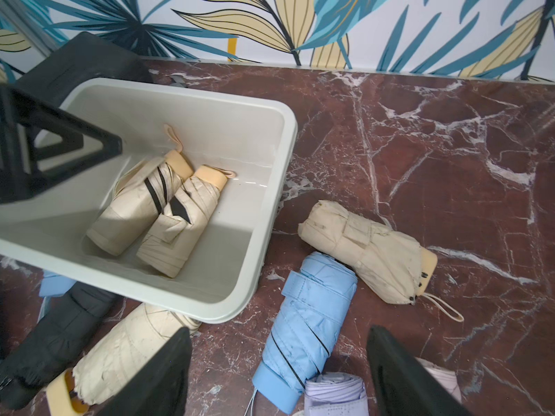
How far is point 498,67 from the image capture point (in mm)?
437

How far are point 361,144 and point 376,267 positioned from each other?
213 millimetres

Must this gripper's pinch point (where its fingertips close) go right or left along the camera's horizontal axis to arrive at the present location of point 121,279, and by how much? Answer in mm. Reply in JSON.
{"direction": "left", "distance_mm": 133}

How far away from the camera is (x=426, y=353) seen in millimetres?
279

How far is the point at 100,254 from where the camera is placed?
0.330 m

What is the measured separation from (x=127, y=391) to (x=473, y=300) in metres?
0.376

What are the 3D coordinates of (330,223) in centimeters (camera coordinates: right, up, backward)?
(6.5, -1.8, -28.8)

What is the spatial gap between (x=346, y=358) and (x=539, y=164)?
1.329 ft

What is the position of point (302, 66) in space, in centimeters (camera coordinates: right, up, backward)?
(5.8, 29.6, -51.8)

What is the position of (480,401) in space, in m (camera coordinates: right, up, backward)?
(0.224, -0.199, -0.257)

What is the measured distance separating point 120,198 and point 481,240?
51.0cm

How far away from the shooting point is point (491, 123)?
0.394 metres

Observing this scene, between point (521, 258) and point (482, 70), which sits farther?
point (482, 70)

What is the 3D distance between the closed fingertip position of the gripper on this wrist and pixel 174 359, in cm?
4.0

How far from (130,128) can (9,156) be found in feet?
0.793

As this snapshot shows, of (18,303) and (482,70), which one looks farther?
(482,70)

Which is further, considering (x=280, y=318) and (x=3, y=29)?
(x=3, y=29)

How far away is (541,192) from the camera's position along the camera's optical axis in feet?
1.114

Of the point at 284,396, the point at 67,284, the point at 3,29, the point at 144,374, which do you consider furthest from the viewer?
the point at 3,29

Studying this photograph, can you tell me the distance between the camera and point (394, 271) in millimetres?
268

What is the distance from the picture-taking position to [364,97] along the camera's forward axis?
1.449 feet

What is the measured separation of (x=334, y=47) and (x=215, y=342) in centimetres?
53.6

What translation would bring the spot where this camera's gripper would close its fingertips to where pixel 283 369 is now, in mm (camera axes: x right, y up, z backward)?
(5, -117, -164)

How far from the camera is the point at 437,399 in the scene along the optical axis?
60mm

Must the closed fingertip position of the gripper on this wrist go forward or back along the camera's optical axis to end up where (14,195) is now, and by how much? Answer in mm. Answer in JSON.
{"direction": "forward", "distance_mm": 51}

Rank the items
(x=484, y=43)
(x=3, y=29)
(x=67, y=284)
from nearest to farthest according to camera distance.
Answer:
(x=67, y=284) → (x=484, y=43) → (x=3, y=29)

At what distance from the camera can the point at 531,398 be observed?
0.254 metres
